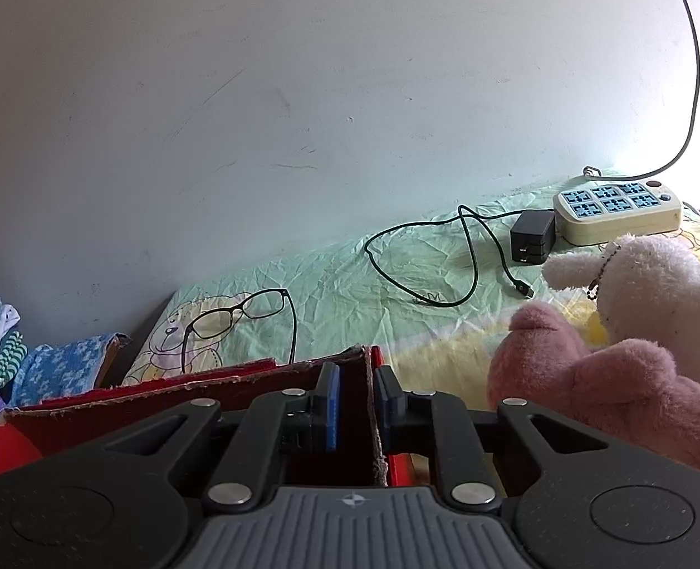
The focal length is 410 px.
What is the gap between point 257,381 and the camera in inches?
7.93

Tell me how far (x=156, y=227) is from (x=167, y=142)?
140 mm

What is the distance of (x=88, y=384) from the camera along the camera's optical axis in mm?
501

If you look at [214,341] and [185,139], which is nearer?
[214,341]

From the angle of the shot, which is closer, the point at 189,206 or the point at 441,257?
the point at 441,257

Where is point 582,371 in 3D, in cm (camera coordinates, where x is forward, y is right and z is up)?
(16.6, 10.6, -4.1)

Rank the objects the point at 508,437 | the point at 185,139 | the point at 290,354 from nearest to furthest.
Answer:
the point at 508,437
the point at 290,354
the point at 185,139

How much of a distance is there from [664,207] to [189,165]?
2.113ft

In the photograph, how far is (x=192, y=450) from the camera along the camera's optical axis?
0.236 feet

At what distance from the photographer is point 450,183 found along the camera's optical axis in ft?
1.945

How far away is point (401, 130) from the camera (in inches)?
21.70

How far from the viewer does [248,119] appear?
1.753 feet

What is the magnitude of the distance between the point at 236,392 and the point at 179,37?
19.84 inches

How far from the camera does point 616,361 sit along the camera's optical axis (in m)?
0.150

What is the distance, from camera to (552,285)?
0.255m

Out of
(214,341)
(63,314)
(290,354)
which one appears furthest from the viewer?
(63,314)

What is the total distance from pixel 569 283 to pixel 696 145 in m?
0.653

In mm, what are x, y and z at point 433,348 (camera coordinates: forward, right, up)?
(378, 77, -59)

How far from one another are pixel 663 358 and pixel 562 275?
0.115 m

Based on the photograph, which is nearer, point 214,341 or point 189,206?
point 214,341

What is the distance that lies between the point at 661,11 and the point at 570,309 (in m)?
0.572

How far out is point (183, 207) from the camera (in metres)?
0.595

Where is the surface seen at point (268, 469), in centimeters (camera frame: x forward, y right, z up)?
(6.4, -1.4, -3.1)
